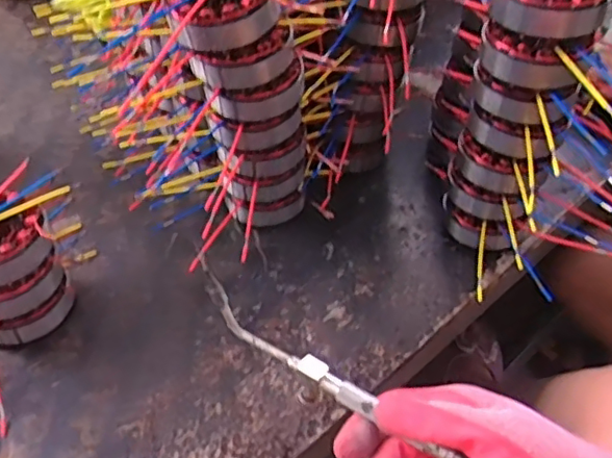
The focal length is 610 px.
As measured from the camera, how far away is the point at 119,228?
65.6 cm

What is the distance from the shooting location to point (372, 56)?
0.597 metres

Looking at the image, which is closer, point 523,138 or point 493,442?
point 493,442

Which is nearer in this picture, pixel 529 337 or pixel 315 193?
pixel 315 193

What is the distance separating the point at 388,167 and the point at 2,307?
0.427 meters

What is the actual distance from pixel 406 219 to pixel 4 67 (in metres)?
0.619

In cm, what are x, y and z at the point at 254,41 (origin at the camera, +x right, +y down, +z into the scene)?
(-4.0, -14.7, 47.9)

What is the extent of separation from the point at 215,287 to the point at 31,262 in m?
0.224

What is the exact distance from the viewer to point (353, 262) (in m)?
0.612

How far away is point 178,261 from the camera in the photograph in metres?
0.619

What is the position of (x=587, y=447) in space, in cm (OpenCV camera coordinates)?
(14.4, 11.1, 31.1)

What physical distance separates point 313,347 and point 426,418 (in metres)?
0.245

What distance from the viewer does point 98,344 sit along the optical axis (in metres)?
0.549

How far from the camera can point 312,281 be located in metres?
0.599

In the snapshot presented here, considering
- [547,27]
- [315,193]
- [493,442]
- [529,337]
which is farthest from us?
[529,337]

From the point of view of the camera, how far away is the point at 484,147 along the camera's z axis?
54.7 cm

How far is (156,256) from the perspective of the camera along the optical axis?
62.4 cm

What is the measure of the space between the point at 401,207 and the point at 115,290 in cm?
31.1

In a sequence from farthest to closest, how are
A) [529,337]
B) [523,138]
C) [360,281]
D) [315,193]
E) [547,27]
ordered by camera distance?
[529,337]
[315,193]
[360,281]
[523,138]
[547,27]

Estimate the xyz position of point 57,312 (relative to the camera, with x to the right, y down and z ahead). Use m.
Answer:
(-0.226, 0.076, 0.562)

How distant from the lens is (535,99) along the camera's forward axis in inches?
19.19

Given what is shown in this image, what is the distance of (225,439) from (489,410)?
0.811ft

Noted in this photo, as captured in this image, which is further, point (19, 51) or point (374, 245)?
point (19, 51)
